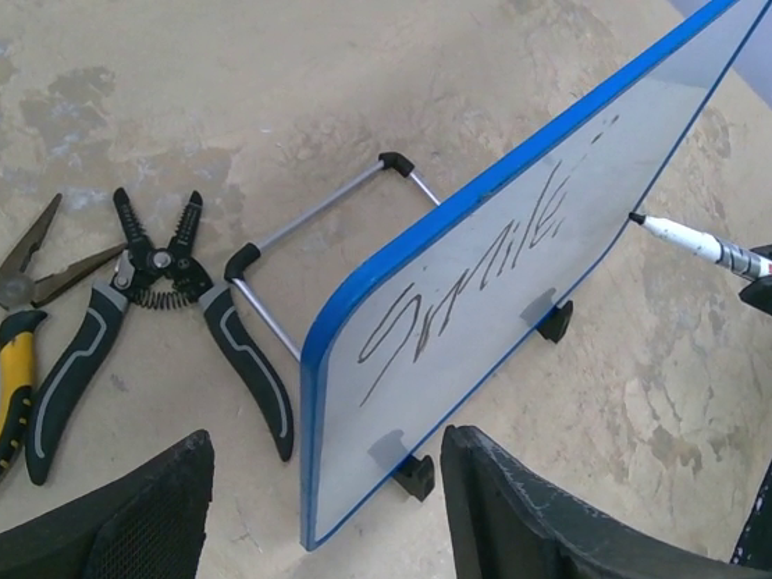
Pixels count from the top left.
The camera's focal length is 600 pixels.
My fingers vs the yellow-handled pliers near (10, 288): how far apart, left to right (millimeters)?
Around 171 mm to the left.
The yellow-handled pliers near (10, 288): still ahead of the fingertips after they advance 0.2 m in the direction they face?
no
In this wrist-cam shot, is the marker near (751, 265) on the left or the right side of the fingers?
The answer is right.
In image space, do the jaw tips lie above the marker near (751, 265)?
No.
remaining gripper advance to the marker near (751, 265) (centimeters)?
It's 10.5 cm.
